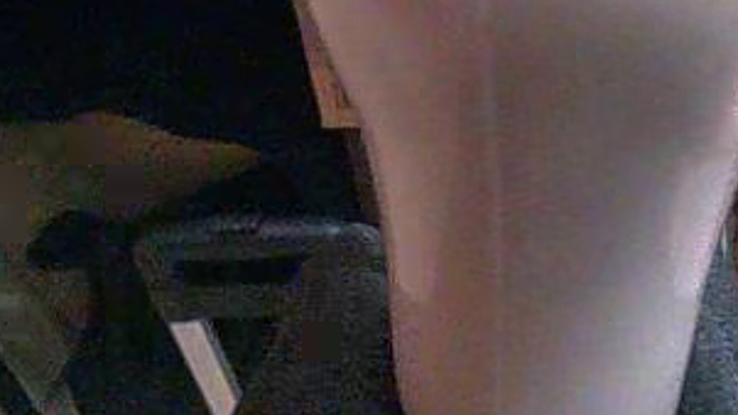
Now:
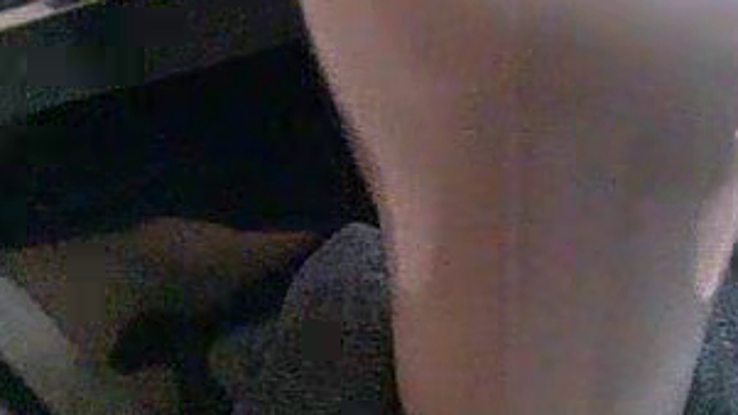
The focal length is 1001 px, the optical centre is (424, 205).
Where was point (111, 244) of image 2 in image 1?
[45, 133]
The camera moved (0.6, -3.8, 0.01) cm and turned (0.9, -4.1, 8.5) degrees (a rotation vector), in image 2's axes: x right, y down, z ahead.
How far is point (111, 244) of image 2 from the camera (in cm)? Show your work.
In image 1: (45, 133)
Lens distortion: small
Without the rotation = (45, 133) rotated by (-0.9, 4.1, -8.5) degrees = (120, 200)
Disparity in y = 200 - 244 = -44 px
Pixels from centre = 200 - 205 = -5 px
Depth = (focal length * move down - pixels from centre * move ahead) / disparity = (1001 * (-3.8) - (-5) * 0.01) / (-44) = (-3803.8 - (-0.05)) / (-44) = -3803.75 / (-44) = 86.4 cm
